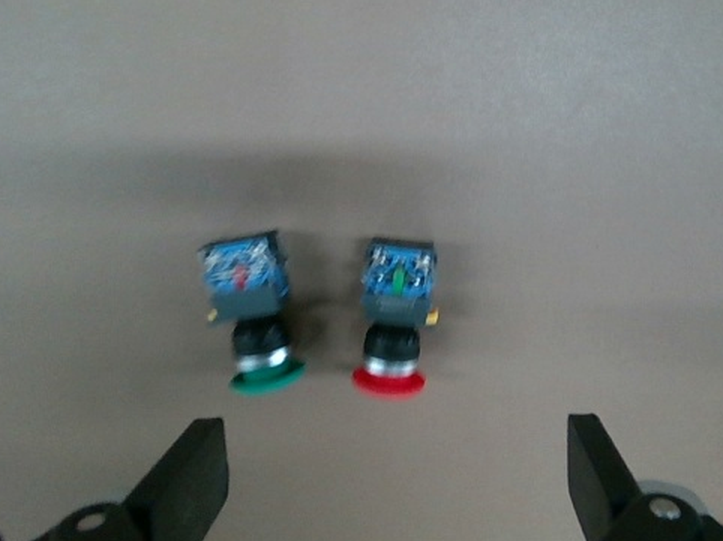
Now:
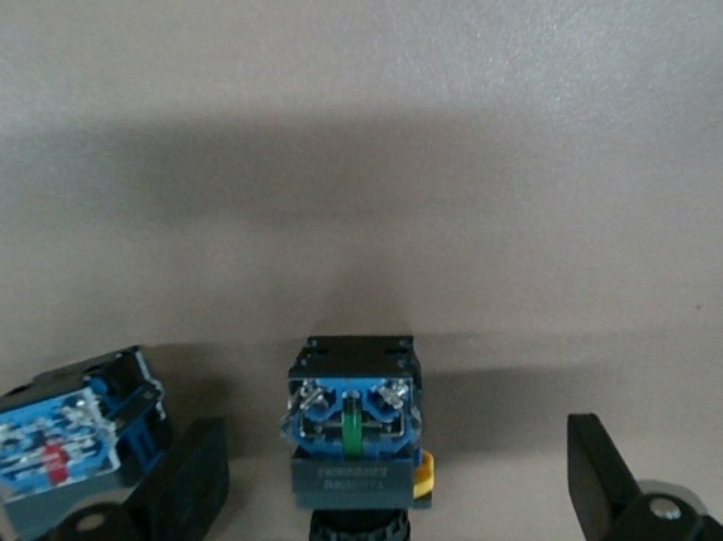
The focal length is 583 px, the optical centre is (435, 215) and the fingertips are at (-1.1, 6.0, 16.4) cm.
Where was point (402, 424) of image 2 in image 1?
[425, 281]
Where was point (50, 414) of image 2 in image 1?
[241, 252]
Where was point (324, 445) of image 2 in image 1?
[382, 287]
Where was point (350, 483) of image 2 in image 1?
[393, 309]
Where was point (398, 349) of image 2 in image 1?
[426, 246]
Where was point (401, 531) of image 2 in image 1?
[415, 345]
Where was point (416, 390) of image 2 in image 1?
[434, 263]
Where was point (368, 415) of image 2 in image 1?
[407, 274]
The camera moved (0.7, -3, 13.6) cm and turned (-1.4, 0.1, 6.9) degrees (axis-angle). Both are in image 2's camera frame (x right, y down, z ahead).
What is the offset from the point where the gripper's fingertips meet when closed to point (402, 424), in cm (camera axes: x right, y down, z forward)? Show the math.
In image 1: (425, 281)
Lens distortion: small
Corrected for the turn = (425, 281) rotated by (1.4, -0.1, -6.9) degrees = (431, 267)
Shift in y = 267 − 424 = -157 px
Pixels from centre = 267 − 215 = 52 px
Depth = (focal length × move down − pixels from centre × move ahead) ÷ shift = (583 × (-3) − 52 × 13.6) ÷ (-157) = (-1749 − 707.2) ÷ (-157) = -2456.2 ÷ (-157) = 15.6 cm
Right of the camera = (x − centre x) × depth ÷ focal length = (402 − 435) × 15.6 ÷ 583 = -0.9 cm
Down from the camera = (y − centre y) × depth ÷ focal length = (424 − 215) × 15.6 ÷ 583 = 5.6 cm
Offset = (right, down, depth) − fingertips = (-0.9, 5.6, 15.6) − (-1.1, 6.0, 16.4) = (0.2, -0.4, -0.8) cm
Would closing now pinch that exact spot? yes
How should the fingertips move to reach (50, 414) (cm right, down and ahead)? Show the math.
In image 1: (241, 252)
Lens distortion: small
Corrected for the turn = (241, 252) rotated by (1.4, -0.1, -6.9) degrees = (245, 261)
Shift in x = 245 − 50 = 195 px
Pixels from centre = 245 − 435 = -190 px
Depth = (focal length × move right − pixels from centre × move ahead) ÷ shift = (583 × 0.7 − (-190) × 13.6) ÷ 195 = (408.1 − (-2584)) ÷ 195 = 2992.1 ÷ 195 = 15.3 cm
Right of the camera ≈ -10.3 cm
Down from the camera ≈ 5.3 cm
Offset = (right, down, depth) − fingertips = (-10.3, 5.3, 15.3) − (-1.1, 6.0, 16.4) = (-9.2, -0.7, -1.1) cm
Would closing now pinch that exact spot? no
